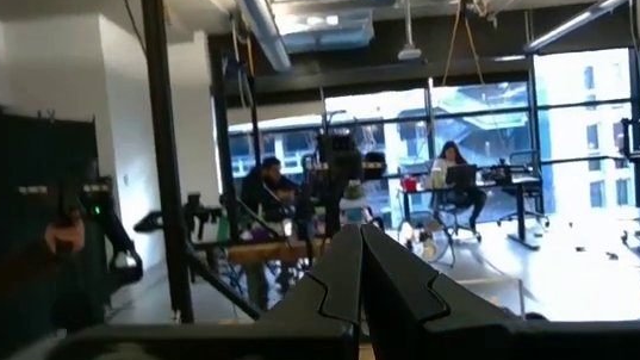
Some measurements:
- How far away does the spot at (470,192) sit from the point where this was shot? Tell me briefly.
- The spot at (470,192) is at a depth of 442.6cm.
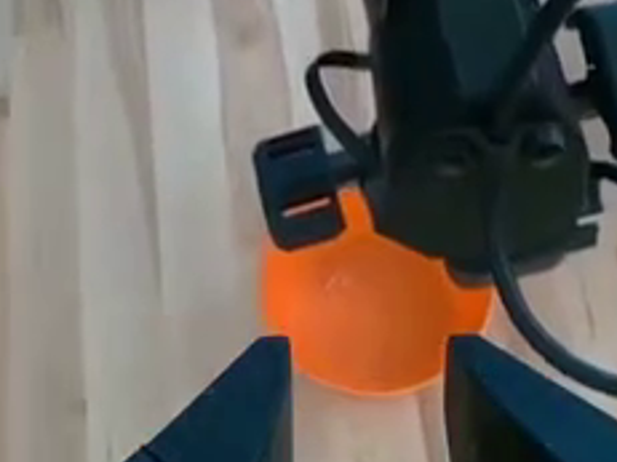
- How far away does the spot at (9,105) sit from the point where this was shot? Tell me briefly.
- The spot at (9,105) is at a depth of 55.1cm.
